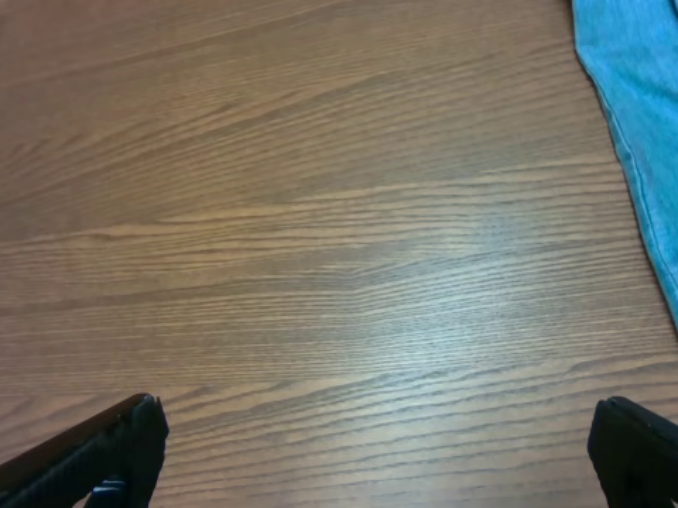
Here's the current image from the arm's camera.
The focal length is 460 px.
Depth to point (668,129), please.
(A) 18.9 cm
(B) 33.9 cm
B
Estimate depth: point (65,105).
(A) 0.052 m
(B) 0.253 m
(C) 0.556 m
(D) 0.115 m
C
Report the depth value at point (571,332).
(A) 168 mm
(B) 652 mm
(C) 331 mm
C
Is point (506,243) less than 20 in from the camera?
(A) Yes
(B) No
A
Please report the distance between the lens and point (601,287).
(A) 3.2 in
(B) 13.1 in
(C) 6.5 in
B
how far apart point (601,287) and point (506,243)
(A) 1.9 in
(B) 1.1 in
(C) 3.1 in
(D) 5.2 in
C
